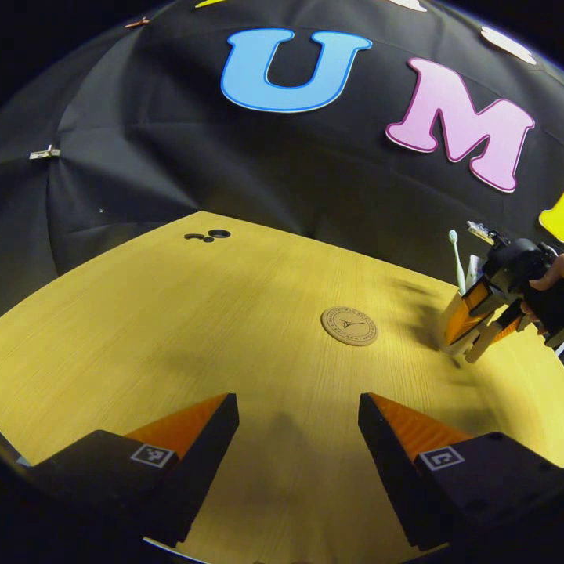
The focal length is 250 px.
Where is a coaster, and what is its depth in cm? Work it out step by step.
Position in the image: (349, 326)
Opposite edges: (322, 312), (375, 339)
Size in pixels = sqrt((375 - 322)^2 + (339 - 312)^2) = 59 px
Real size: about 9.0 cm
Distance from the camera = focal length * real size / size in pixels = 250 * 9.0 / 59 = 38.1 cm
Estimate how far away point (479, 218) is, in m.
0.49
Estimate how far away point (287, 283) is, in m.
0.43
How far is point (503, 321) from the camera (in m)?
0.27
